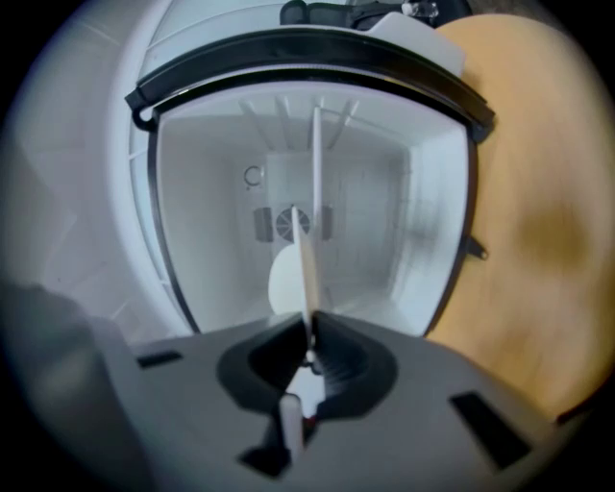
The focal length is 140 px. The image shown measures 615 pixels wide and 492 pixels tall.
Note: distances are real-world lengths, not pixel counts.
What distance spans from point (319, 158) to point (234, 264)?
287 mm

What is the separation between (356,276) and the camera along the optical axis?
39.4cm

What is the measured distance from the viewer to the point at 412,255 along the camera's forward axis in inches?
10.25

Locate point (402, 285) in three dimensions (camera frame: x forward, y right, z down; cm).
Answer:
(29.1, 21.2, 9.8)

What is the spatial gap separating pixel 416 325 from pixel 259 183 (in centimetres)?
46.0

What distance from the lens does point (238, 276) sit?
0.327m

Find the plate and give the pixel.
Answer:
(310, 251)

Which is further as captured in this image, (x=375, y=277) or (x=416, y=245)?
(x=375, y=277)

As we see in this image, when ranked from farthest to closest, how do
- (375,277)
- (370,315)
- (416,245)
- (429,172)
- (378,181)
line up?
(375,277), (378,181), (370,315), (416,245), (429,172)

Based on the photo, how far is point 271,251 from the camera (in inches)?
14.40

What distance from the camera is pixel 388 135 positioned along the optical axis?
18.9cm

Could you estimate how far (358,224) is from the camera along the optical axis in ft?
1.150

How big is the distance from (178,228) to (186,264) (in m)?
0.053

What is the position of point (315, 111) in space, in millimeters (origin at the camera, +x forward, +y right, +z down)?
(138, 7, -157)

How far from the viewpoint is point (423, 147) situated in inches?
7.51

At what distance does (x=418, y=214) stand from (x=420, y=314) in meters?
0.197

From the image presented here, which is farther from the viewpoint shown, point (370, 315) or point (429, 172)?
point (370, 315)

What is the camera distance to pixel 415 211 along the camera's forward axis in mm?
245
